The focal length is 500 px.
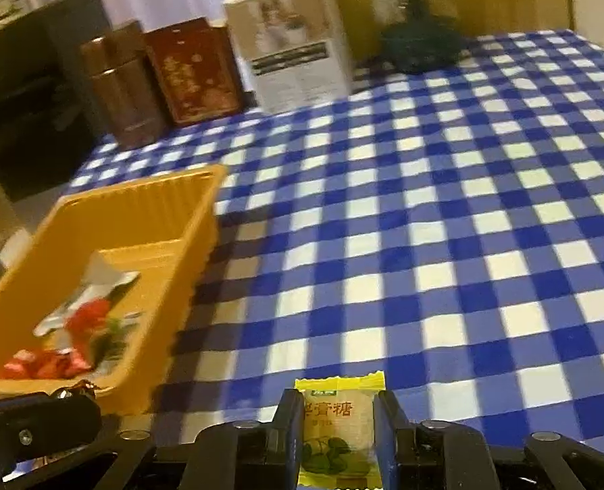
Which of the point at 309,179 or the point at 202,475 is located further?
the point at 309,179

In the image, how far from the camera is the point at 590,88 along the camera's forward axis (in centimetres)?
54.6

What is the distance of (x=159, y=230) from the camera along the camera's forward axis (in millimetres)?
521

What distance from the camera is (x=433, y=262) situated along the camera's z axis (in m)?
0.382

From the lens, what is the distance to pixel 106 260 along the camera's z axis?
1.742 ft

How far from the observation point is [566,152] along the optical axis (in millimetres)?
452

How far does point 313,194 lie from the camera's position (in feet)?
1.690

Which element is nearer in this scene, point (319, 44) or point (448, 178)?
point (448, 178)

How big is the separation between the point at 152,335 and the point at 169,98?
1.705 feet

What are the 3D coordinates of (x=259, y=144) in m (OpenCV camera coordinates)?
(-0.057, -0.132, 0.655)

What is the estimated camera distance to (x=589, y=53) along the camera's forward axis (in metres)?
0.633

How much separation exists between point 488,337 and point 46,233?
44.1 centimetres

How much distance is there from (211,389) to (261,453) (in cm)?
26.7

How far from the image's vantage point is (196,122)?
0.782 metres

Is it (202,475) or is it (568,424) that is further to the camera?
(568,424)

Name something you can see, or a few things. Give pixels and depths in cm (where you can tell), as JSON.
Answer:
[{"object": "small yellow candy packet", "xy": [340, 436], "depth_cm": 12.7}, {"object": "tray", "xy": [178, 247]}]

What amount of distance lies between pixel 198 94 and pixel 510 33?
1.733 ft

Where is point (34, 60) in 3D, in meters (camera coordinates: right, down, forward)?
(-0.548, -0.382, 0.876)
